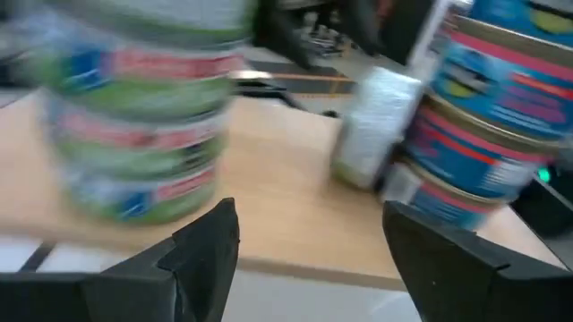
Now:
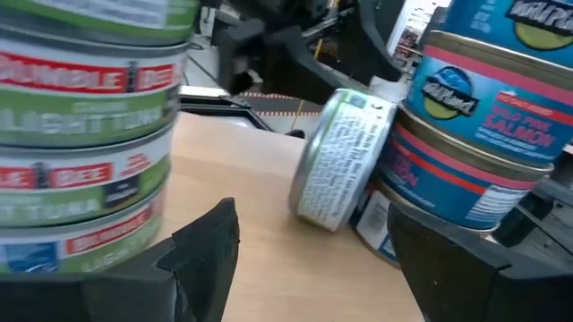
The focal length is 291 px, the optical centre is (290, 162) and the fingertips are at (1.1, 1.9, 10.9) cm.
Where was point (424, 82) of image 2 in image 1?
[448, 65]
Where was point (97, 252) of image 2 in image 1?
[179, 199]
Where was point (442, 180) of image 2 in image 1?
[460, 153]
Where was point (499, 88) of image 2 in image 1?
[516, 70]
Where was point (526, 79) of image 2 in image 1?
[542, 61]
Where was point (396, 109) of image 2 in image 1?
[423, 90]
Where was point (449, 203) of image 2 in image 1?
[466, 174]
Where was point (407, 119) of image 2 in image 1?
[431, 99]
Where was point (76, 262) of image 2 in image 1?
[164, 205]
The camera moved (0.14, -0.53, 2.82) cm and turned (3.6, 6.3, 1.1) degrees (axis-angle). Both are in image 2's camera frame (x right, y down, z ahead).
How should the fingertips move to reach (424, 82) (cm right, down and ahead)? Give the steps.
In image 1: (448, 65)
Lens distortion: small
Corrected for the turn = (448, 65) rotated by (-3.6, -6.3, -1.1) degrees = (405, 87)
Disparity in x = 405 - 424 = -19 px
Pixels from centre = 405 - 290 = 115 px
Depth = (focal length * move right - pixels from centre * move ahead) / disparity = (291 * 0.14 - 115 * 2.82) / (-19) = (40.74 - 324.3) / (-19) = -283.56 / (-19) = 14.9 cm
Right of the camera = (x - centre x) * depth / focal length = (424 - 290) * 14.9 / 291 = 6.9 cm
Down from the camera = (y - centre y) * depth / focal length = (82 - 162) * 14.9 / 291 = -4.1 cm
From the fingertips = (right, down, depth) - fingertips = (6.9, -4.1, 14.9) - (1.1, 1.9, 10.9) = (5.8, -6.0, 4.0) cm
Between the fingers? no
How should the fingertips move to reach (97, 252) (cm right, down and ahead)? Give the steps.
In image 1: (179, 199)
Lens distortion: small
Corrected for the turn = (179, 199) rotated by (-3.6, -6.3, -1.1) degrees = (140, 223)
Disparity in x = 140 - 97 = 43 px
Pixels from centre = 140 - 290 = -150 px
Depth = (focal length * move right - pixels from centre * move ahead) / disparity = (291 * 0.14 - (-150) * 2.82) / 43 = (40.74 - (-423)) / 43 = 463.74 / 43 = 10.8 cm
Right of the camera = (x - centre x) * depth / focal length = (97 - 290) * 10.8 / 291 = -7.2 cm
Down from the camera = (y - centre y) * depth / focal length = (252 - 162) * 10.8 / 291 = 3.3 cm
From the fingertips = (right, down, depth) - fingertips = (-7.2, 3.3, 10.8) - (1.1, 1.9, 10.9) = (-8.3, 1.4, -0.1) cm
Between the fingers? no
